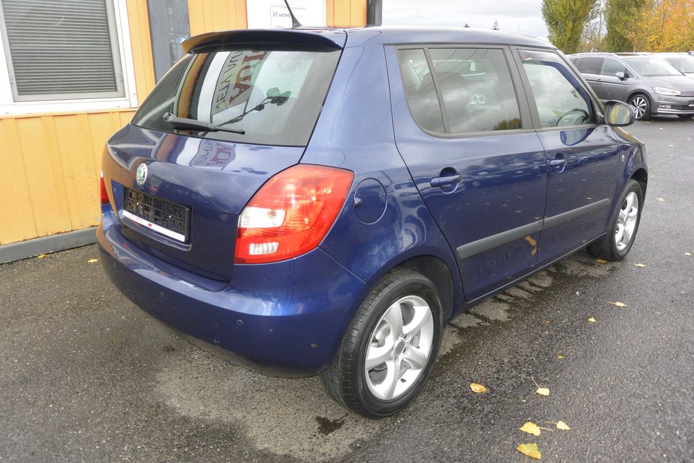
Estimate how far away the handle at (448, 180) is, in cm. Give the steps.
Edges: (430, 183), (462, 179)
Physical span ≈ 12.1 cm
Apparent span = √((462 − 430)² + (183 − 179)²) = 32 px
Focal length ≈ 520 px
Depth = focal length × physical span ÷ apparent span = 520 × 12.1 ÷ 32 = 196.6 cm
